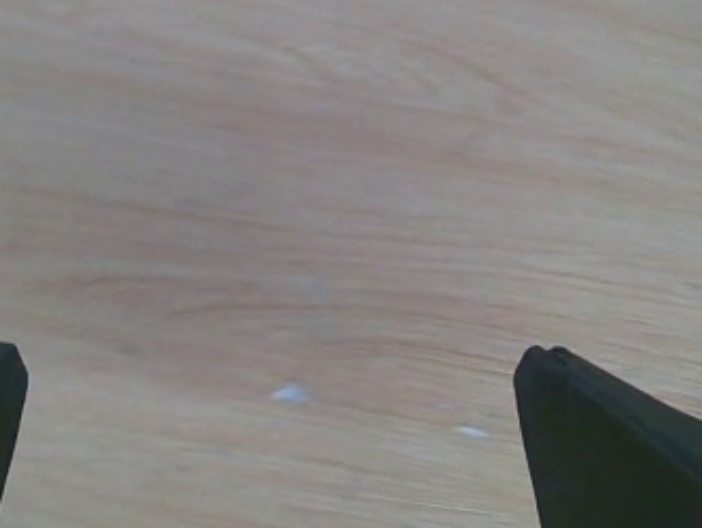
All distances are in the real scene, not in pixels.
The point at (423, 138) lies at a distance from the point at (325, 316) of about 9.0 centimeters.
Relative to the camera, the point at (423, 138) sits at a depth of 35.5 centimeters.
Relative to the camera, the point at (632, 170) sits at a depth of 36.6 centimeters.
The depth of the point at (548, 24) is 38.9 centimeters.
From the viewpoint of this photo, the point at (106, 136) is 33.1 centimeters away.
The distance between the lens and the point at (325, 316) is 31.8 centimeters.
